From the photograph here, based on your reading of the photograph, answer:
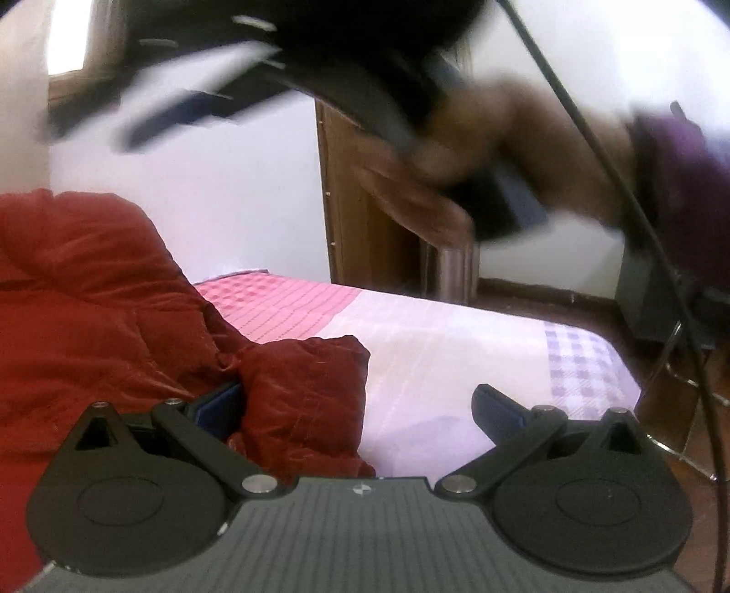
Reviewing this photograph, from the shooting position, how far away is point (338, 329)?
0.367 m

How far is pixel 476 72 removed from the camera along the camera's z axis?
3.359ft

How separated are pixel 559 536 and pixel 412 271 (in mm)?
1155

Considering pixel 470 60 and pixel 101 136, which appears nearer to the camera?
pixel 101 136

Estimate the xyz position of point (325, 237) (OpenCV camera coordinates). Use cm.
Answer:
(-8.8, -17.0, 83.0)

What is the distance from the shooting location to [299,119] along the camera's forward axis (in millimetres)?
678

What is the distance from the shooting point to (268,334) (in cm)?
37.1

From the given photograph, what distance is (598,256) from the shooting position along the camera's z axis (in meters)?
1.138

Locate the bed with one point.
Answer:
(456,346)

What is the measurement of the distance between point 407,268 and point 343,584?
115.8 centimetres

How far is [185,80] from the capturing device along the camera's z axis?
42.8 cm

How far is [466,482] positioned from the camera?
0.200ft

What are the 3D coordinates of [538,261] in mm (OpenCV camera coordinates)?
(719, -181, 1241)

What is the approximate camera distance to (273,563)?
3.9cm

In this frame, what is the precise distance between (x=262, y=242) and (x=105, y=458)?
25.30 inches

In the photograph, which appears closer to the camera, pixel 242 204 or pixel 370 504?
pixel 370 504

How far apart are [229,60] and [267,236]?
14.73 inches

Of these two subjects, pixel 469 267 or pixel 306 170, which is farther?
pixel 469 267
